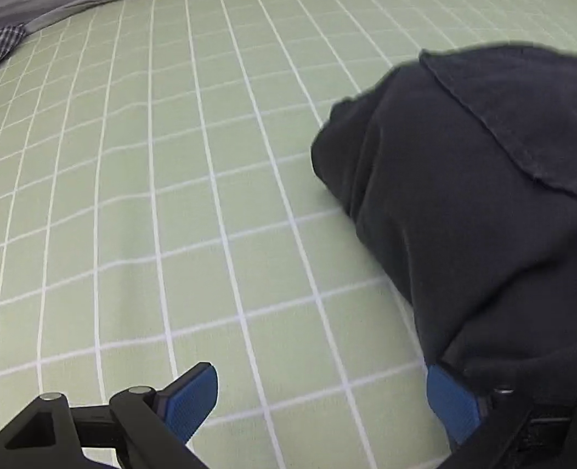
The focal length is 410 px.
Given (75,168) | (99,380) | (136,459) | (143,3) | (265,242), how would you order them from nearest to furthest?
(136,459) < (99,380) < (265,242) < (75,168) < (143,3)

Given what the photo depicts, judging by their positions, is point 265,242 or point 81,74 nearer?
point 265,242

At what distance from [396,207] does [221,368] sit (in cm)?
10.8

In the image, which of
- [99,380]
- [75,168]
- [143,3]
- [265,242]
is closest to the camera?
[99,380]

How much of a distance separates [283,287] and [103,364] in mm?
101

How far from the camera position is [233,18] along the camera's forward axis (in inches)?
14.10

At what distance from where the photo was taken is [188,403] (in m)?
0.11

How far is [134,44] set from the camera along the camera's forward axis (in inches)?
13.66

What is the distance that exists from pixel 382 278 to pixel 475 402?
0.12 m

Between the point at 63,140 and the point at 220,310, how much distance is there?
0.646ft

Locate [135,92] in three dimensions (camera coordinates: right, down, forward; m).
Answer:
(-0.124, -0.115, 0.302)

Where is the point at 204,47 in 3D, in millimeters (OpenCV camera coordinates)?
(-76, -165, 330)

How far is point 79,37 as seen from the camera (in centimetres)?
37.5

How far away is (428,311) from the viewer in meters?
0.15

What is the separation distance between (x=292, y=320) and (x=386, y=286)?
51mm

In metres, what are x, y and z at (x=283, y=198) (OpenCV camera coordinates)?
(-0.003, -0.021, 0.234)

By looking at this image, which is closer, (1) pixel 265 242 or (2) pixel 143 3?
(1) pixel 265 242

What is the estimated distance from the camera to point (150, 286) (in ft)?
0.68

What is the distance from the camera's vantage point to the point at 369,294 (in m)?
0.20

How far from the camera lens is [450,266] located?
14.8 centimetres

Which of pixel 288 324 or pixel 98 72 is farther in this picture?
pixel 98 72

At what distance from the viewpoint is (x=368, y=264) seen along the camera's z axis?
20.8 centimetres

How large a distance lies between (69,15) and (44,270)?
0.39m
